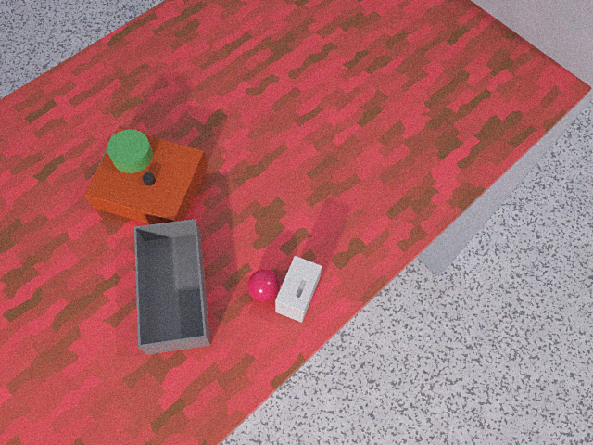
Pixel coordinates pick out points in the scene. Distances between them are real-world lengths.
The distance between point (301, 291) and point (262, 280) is 5.0 cm.
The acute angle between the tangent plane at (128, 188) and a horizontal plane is 0 deg.
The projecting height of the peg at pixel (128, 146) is 2.3 cm.
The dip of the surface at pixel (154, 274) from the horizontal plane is 0 deg.
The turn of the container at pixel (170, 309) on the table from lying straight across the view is 81 deg.
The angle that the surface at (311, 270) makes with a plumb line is 90 deg.
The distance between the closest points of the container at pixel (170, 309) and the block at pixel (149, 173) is 0.4 cm.
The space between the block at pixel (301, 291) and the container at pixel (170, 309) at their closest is 8.4 cm.
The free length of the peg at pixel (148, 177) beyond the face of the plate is 0.9 cm.
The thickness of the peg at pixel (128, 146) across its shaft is 5.3 cm.
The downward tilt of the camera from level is 66 deg.
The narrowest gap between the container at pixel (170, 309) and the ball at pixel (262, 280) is 5.4 cm.
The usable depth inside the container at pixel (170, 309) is 4.2 cm.
